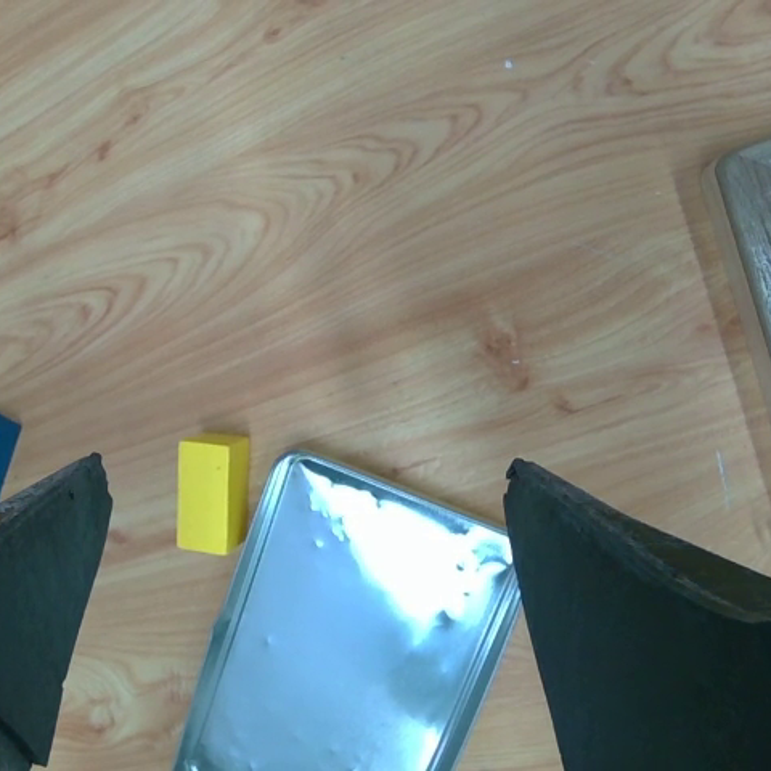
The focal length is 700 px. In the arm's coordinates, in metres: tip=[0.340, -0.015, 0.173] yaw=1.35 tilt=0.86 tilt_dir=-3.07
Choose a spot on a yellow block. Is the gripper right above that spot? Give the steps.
Yellow block: at (212, 453)
Spot straight below the gripper: (423, 407)
Error right in the image ≈ -0.087 m
Error up in the image ≈ -0.022 m
Image right, in the arm's axes = (cos(yaw), sin(yaw)) = (cos(1.35), sin(1.35)) = (0.219, 0.976)
Image up, in the arm's axes = (-sin(yaw), cos(yaw)) = (-0.976, 0.219)
Move = error right × image right + error up × image up = -0.087 × (0.219, 0.976) + (-0.022) × (-0.976, 0.219) = (0.002, -0.090) m
Target = tip + move = (0.340, -0.015) + (0.002, -0.090) = (0.342, -0.105) m
Length of the move = √(0.002² + (-0.090)²) = 0.090 m
Lined up (within 0.02 m)? 0.090 ≥ 0.02, so no
